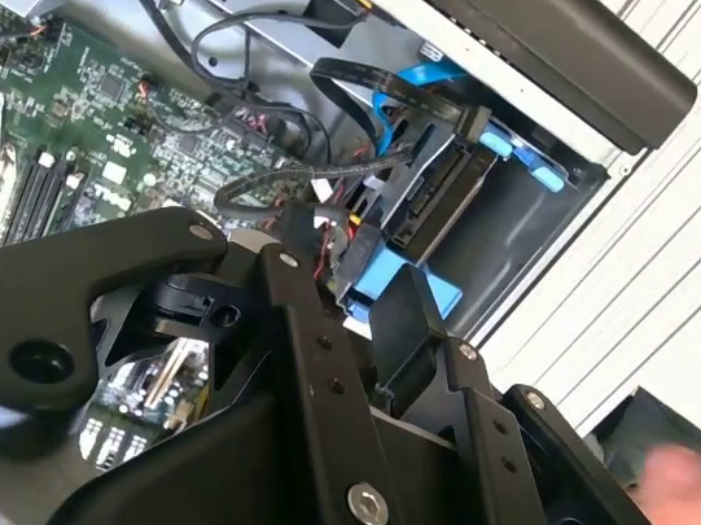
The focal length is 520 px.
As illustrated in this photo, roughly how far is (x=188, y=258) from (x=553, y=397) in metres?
0.476

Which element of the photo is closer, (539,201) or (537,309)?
(539,201)

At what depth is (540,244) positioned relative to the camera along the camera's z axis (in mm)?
252

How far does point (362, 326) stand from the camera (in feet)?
0.870

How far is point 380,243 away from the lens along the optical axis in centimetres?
25.5

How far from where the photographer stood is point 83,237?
3.48 inches

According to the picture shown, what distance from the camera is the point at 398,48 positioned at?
10.27 inches

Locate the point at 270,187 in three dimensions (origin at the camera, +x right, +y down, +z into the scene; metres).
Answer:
(-0.057, -0.053, 0.365)

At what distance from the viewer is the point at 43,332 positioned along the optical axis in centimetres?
6.8

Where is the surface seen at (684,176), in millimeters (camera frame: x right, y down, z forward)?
(259, -66, 405)

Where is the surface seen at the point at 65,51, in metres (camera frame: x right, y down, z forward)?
(-0.181, -0.134, 0.321)

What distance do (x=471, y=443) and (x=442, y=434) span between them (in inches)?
0.54

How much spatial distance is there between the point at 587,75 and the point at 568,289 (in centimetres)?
27.1

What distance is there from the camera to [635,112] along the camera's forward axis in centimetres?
21.5

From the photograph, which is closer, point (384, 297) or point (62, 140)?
point (384, 297)

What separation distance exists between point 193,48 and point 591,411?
47.8 cm

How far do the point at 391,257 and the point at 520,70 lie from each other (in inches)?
3.83

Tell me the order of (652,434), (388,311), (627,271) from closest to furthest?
1. (388,311)
2. (627,271)
3. (652,434)

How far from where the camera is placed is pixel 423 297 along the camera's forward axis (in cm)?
14.4

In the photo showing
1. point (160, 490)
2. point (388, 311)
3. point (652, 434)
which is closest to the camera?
point (160, 490)

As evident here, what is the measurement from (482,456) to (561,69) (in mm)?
173

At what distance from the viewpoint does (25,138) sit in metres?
0.340

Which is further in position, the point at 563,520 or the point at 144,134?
the point at 144,134
